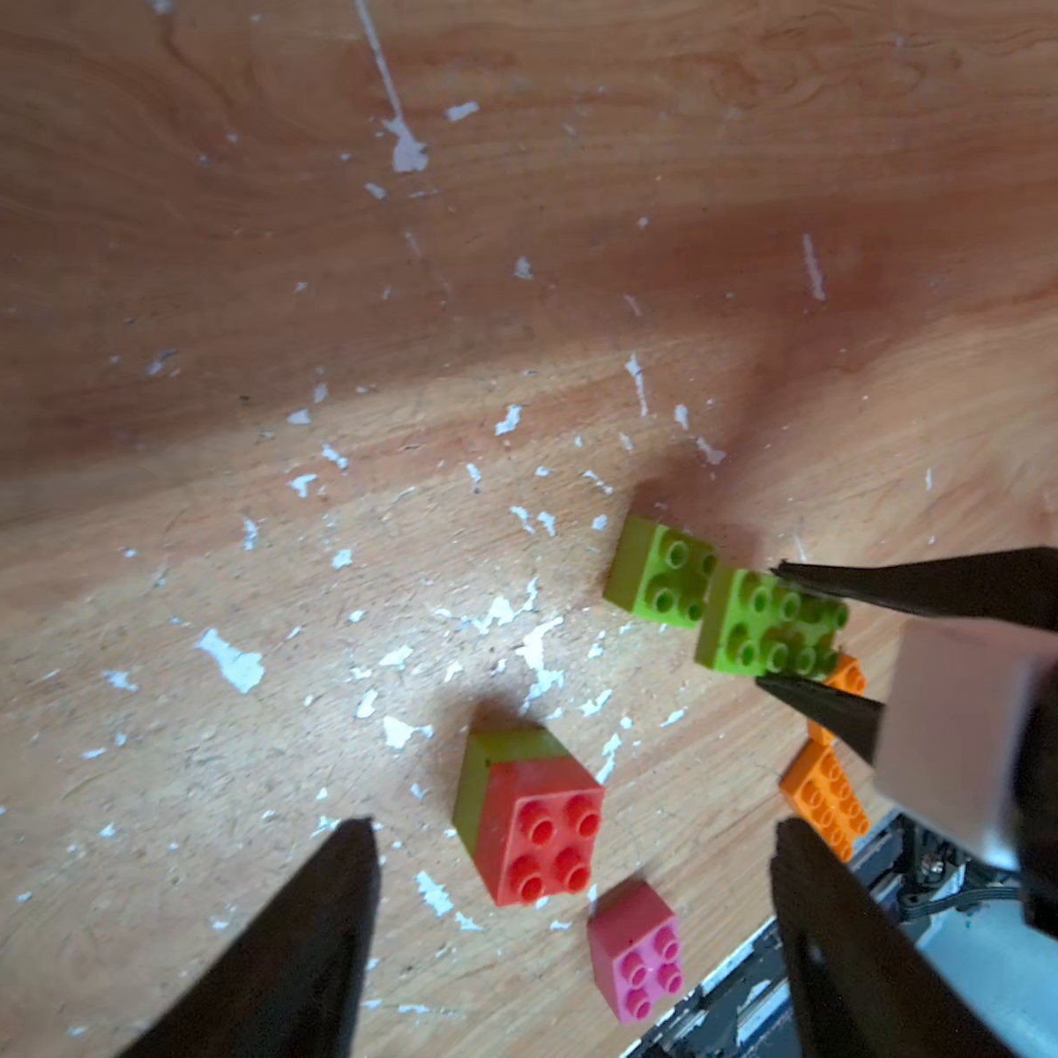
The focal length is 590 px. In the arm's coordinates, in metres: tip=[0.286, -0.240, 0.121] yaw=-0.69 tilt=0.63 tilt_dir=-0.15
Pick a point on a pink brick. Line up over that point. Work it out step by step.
Pink brick: at (634, 931)
Going straight down, the gripper lands at: (388, 637)
Gap right in the picture: about 0.086 m
Gap up in the picture: about -0.128 m
Picture right, in the arm's axes = (cos(yaw), sin(yaw)) = (cos(-0.69), sin(-0.69)) = (0.771, -0.637)
Picture up, in the arm's axes = (-sin(yaw), cos(yaw)) = (0.637, 0.771)
Move = gap right * picture right + gap up * picture up = 0.086 * (0.771, -0.637) + (-0.128) * (0.637, 0.771) = (-0.015, -0.153) m
Goal = tip + move = (0.286, -0.240) + (-0.015, -0.153) = (0.271, -0.393) m
Distance to move = sqrt((-0.015)^2 + (-0.153)^2) = 0.154 m
Lined up to begin with (within 0.02 m)? 0.154 >= 0.02, so no
